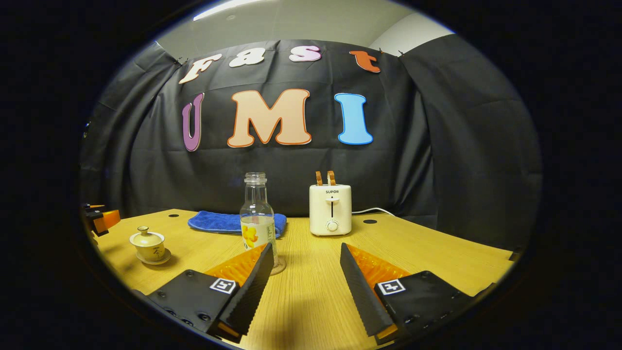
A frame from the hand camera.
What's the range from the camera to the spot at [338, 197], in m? It's about 0.410 meters away.
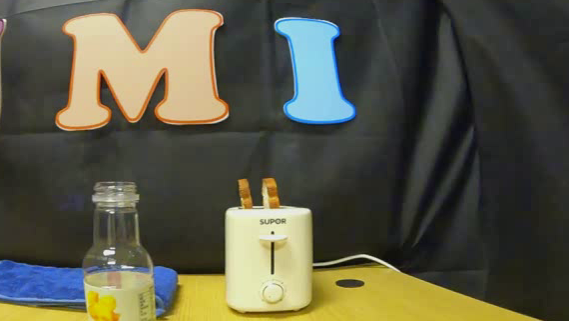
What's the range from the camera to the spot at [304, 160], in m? It's about 0.670 meters away.
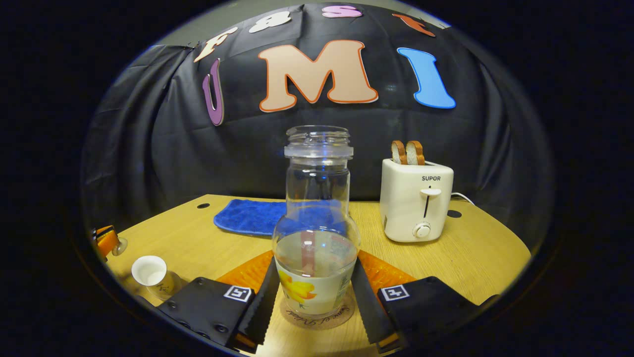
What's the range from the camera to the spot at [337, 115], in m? It's about 0.426 meters away.
